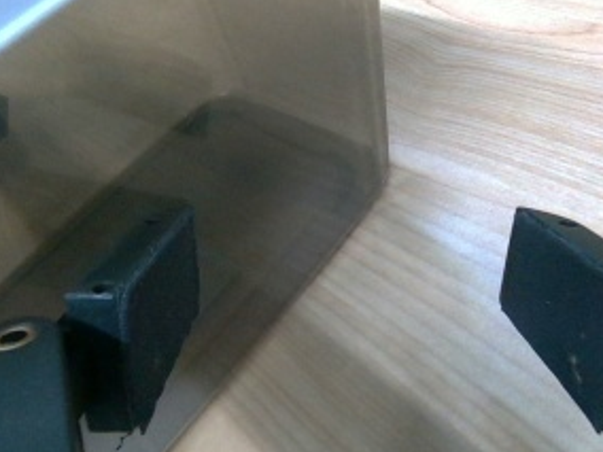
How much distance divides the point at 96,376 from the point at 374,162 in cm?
12.1

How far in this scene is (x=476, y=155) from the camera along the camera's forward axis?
0.572 ft

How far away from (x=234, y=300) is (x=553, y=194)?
112 millimetres

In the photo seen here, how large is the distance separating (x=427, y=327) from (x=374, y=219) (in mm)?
46

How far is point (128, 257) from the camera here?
0.075 m

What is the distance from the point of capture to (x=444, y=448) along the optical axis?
123 mm

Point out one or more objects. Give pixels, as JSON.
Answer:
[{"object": "container", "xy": [207, 122]}]

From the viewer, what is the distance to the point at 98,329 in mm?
66

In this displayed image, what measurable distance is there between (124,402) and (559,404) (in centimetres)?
10.9

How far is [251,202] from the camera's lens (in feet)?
0.384

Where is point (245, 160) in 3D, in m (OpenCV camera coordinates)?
(-0.012, -0.015, 0.102)

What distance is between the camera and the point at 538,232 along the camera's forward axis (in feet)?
0.293

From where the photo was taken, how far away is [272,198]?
13.5 centimetres

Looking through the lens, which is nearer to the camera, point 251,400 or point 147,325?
point 147,325

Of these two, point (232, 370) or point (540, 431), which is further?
point (232, 370)

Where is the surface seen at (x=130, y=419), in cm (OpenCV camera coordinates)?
(-2.5, 2.9, 6.9)

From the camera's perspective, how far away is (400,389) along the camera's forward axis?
0.135m

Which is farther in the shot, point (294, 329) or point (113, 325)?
point (294, 329)
